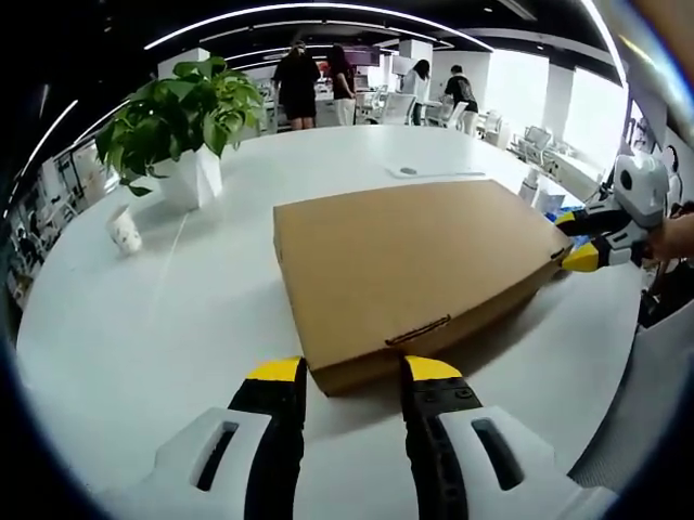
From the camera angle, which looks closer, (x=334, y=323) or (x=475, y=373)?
(x=334, y=323)

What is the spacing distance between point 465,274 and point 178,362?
278 millimetres

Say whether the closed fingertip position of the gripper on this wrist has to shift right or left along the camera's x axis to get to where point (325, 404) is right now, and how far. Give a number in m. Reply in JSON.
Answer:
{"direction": "left", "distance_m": 0.022}

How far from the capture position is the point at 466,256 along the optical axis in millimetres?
152

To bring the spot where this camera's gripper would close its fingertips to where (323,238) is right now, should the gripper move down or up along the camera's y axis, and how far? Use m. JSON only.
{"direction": "up", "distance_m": 0.064}

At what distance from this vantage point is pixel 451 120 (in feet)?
8.726

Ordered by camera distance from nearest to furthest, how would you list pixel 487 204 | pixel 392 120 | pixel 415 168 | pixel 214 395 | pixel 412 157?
1. pixel 214 395
2. pixel 487 204
3. pixel 415 168
4. pixel 412 157
5. pixel 392 120

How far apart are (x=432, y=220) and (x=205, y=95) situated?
0.418 metres

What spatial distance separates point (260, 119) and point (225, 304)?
396 millimetres

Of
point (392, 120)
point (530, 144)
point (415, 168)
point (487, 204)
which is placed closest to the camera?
point (487, 204)

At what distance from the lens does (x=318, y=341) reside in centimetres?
10.8

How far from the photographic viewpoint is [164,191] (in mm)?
330

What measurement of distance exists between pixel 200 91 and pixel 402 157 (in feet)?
1.704

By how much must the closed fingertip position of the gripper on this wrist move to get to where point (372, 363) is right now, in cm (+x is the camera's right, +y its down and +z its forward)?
(1.2, 0.5, -1.3)

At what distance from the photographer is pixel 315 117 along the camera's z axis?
94.88 inches

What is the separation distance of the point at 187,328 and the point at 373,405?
0.698ft

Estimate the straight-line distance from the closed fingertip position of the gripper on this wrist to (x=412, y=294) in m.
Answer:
0.046

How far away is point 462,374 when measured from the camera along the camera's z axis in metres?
0.175

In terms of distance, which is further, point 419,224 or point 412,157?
point 412,157

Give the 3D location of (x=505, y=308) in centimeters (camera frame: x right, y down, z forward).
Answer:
(12.0, 4.0, 15.1)

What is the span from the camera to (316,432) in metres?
0.141

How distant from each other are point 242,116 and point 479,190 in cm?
45.0

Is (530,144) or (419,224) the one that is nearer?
(419,224)

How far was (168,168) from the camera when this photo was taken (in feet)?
0.926

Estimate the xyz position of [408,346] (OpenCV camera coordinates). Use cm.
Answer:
(2.8, 4.7, 11.3)

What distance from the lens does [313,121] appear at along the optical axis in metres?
2.426

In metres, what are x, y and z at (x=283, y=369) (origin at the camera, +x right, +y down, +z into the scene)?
(-0.033, 0.051, 0.092)
